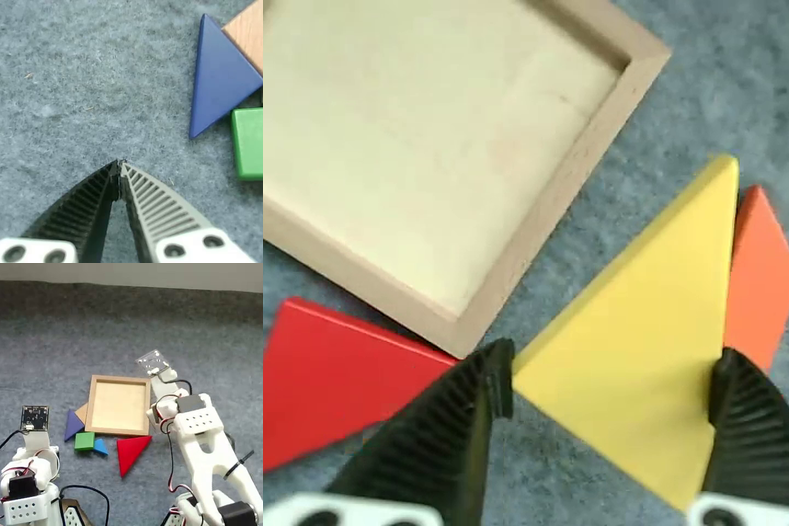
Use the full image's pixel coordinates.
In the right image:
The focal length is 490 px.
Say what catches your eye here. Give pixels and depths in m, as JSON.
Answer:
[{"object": "yellow triangle", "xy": [648, 307], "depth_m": 0.112}, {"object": "tray", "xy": [573, 182], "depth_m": 0.160}]

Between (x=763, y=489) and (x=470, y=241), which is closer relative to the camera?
(x=763, y=489)

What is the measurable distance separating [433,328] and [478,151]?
0.060 meters

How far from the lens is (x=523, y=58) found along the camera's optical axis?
16.2 cm

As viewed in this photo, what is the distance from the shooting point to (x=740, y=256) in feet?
0.525

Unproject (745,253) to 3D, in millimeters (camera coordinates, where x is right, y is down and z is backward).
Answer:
(73, -3, -160)

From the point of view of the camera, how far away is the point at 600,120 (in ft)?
0.521

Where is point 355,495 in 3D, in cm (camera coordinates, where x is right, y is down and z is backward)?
(-2.6, 3.5, -7.8)

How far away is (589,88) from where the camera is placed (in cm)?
16.1

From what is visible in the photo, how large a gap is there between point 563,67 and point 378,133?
64 millimetres

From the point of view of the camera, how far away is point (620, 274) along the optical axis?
0.110m

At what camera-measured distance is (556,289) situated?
173 millimetres

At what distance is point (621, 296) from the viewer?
0.365 feet

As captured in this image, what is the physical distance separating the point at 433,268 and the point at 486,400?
0.231ft

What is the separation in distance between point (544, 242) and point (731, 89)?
0.274 ft

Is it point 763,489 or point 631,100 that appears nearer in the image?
point 763,489

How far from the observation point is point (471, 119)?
163 mm
